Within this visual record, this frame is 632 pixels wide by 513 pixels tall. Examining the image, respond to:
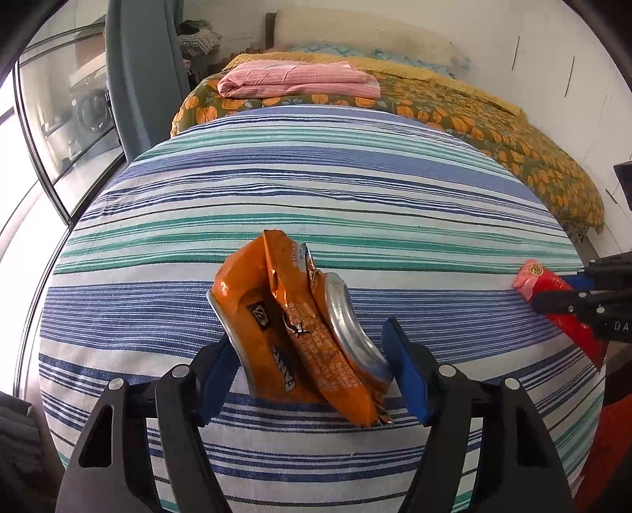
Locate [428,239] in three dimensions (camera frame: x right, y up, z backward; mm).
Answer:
(91, 20, -179)

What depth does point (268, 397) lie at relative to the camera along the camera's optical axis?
9.1 centimetres

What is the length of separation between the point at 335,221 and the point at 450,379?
14.0cm

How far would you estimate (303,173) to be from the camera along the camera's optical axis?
226 mm

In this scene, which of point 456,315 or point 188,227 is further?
point 188,227

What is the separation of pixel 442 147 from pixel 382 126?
0.104m

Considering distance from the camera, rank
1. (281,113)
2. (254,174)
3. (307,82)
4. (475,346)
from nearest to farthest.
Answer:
(475,346) < (254,174) < (281,113) < (307,82)

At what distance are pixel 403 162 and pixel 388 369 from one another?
247 mm

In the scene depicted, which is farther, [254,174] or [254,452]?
[254,174]

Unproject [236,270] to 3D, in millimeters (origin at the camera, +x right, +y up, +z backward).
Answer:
(-31, -3, -92)

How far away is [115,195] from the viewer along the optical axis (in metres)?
0.204

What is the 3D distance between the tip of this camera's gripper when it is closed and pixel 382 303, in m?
0.044

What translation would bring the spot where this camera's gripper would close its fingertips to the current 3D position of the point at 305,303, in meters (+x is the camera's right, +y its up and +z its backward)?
(-0.003, 0.020, 0.038)

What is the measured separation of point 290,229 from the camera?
0.176 metres

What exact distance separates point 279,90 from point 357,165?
0.322 meters

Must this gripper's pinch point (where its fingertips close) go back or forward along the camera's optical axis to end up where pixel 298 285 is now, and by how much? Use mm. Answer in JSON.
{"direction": "back", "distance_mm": 35}

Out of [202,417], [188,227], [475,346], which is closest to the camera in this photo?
[202,417]

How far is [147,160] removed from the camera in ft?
0.831

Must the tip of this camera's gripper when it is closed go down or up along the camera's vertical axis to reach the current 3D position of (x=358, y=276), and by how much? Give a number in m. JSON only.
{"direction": "up", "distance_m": 0.027}

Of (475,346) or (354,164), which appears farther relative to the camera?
(354,164)

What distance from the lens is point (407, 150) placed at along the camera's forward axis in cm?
28.7

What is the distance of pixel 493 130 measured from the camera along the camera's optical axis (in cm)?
45.1

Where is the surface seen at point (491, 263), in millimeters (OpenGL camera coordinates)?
(152, 1, -168)

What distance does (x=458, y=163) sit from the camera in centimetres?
28.7

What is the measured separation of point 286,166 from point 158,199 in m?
0.136

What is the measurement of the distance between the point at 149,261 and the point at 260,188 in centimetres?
11.5

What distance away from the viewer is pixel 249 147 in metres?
0.261
